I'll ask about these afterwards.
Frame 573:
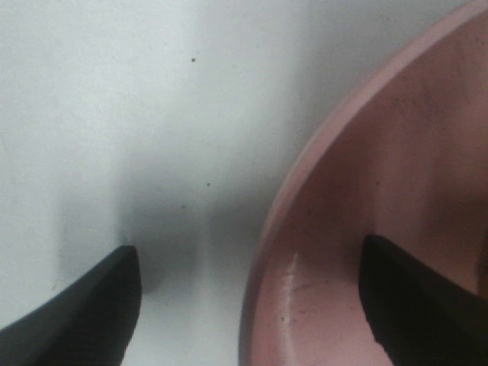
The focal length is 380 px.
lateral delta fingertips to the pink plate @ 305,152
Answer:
1.7 cm to the right or so.
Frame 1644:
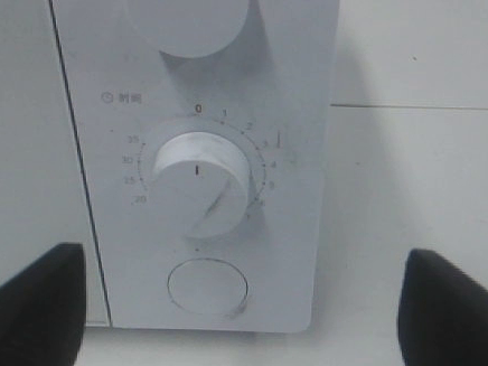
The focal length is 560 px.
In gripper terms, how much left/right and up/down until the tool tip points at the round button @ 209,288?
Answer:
About 1.5 cm to the left and 7.7 cm down.
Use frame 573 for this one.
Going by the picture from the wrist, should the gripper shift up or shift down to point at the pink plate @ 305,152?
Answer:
Go up to aim at the pink plate @ 305,152.
